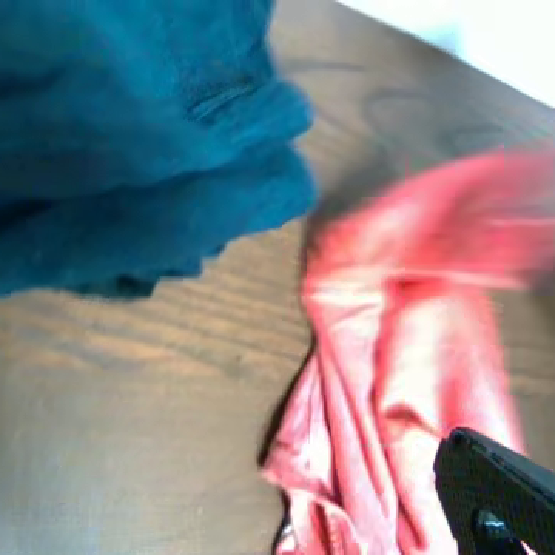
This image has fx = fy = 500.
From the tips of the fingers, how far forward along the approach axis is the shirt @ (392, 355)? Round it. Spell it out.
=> twenty-five centimetres
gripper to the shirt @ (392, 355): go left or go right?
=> right
